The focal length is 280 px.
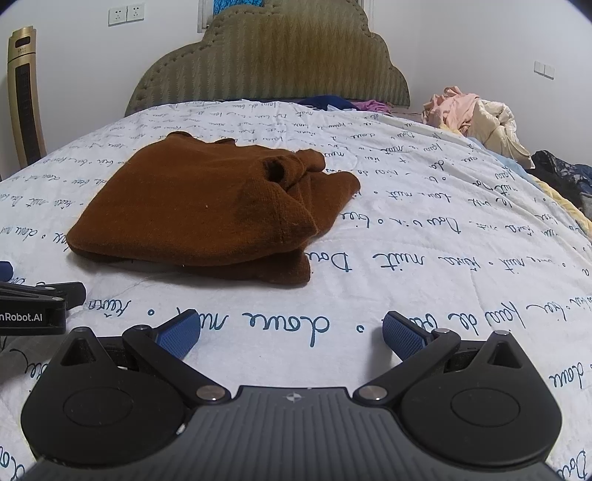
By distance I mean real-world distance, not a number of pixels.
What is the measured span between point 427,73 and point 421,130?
6.007 ft

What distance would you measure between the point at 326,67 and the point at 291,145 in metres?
1.376

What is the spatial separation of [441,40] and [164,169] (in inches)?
96.67

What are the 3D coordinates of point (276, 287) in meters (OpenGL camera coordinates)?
(-0.010, -0.026, -0.178)

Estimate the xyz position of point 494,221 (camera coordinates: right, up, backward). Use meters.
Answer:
(0.249, 0.032, -0.272)

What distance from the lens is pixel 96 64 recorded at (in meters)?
0.775

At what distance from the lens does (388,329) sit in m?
0.128

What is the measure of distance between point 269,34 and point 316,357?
1.542m

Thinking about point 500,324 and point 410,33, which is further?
point 410,33

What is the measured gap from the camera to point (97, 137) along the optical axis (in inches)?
17.70

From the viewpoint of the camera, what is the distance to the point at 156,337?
8.5 centimetres

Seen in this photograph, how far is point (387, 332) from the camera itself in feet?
0.430

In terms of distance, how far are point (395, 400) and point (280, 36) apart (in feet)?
5.306

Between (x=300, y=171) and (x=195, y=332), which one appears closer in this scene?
(x=195, y=332)

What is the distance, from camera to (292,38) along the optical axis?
1206mm

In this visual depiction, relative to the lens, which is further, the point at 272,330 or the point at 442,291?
the point at 442,291

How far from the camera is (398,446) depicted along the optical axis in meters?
0.040

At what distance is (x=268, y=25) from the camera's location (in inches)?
42.98

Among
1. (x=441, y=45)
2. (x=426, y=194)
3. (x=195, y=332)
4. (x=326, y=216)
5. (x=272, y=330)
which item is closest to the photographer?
(x=195, y=332)

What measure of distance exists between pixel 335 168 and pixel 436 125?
2.461 feet

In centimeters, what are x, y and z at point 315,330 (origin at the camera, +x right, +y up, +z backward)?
(1.3, -4.7, -15.2)

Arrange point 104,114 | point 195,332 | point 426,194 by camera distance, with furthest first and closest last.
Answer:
point 104,114, point 426,194, point 195,332

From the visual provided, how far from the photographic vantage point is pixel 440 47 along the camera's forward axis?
1.559m
